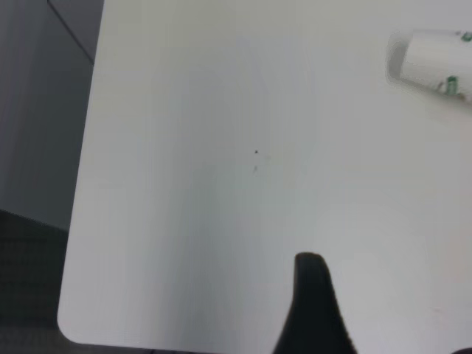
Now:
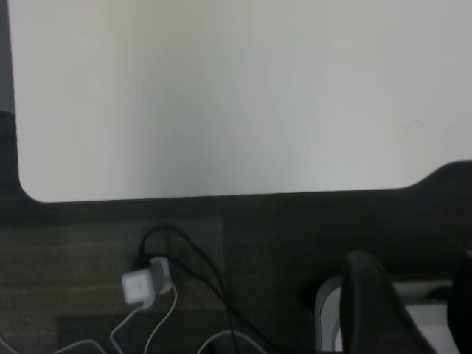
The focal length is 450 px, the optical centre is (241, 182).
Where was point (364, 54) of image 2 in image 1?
[384, 237]
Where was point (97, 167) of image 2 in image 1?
[129, 314]
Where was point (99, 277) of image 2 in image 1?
out of view
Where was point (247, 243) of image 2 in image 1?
out of view
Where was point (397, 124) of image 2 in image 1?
[413, 306]
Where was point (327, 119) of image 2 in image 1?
[348, 292]
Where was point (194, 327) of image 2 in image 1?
out of view
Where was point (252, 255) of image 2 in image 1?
out of view
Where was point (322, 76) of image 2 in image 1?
[345, 252]
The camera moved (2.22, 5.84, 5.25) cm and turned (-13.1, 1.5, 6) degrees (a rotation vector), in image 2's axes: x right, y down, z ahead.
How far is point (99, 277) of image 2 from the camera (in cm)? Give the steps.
Same point in image 1: out of view, so can't triangulate
Estimated depth ≈ 131.4 cm
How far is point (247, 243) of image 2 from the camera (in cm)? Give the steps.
Same point in image 1: out of view, so can't triangulate
Estimated depth ≈ 128.8 cm
